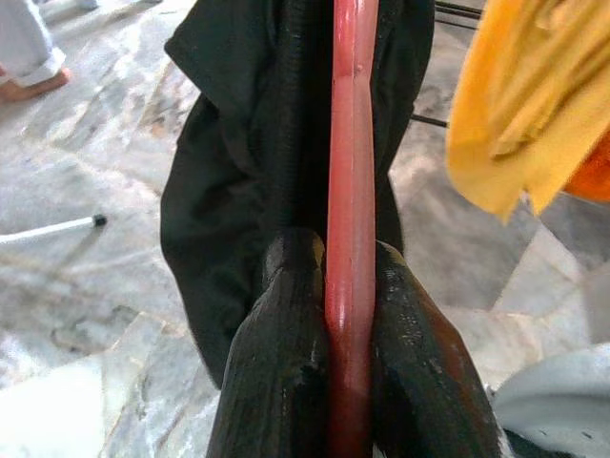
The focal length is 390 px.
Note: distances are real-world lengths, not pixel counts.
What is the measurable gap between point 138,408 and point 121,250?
35.4 cm

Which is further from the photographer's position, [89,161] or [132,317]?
[89,161]

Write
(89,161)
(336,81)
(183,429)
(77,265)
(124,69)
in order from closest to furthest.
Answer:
(336,81)
(183,429)
(77,265)
(89,161)
(124,69)

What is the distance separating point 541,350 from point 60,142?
131.1 centimetres

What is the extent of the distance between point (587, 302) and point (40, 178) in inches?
54.29

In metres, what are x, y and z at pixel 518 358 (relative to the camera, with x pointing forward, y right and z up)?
(0.803, 0.431, -0.269)

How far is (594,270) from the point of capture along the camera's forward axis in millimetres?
955

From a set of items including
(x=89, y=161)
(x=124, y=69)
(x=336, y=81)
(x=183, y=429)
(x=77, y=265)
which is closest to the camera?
(x=336, y=81)

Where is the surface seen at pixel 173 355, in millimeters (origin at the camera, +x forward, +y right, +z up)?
(762, -269, -250)

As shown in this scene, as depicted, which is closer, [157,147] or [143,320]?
[143,320]

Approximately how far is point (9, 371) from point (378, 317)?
924mm

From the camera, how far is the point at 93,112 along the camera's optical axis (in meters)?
1.16

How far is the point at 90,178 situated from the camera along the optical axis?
100.4 cm

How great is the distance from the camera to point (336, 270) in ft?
0.22

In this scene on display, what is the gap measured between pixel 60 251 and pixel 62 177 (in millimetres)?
231

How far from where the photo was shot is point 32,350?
756mm

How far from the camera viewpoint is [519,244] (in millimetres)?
986

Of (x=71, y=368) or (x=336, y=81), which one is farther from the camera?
(x=71, y=368)

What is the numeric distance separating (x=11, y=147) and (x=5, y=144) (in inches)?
0.98

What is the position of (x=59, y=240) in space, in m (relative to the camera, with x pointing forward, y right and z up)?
(0.896, -0.583, -0.029)

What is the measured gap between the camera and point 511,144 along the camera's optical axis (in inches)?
27.90

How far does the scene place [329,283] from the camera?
0.07 m

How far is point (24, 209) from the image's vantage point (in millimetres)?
940
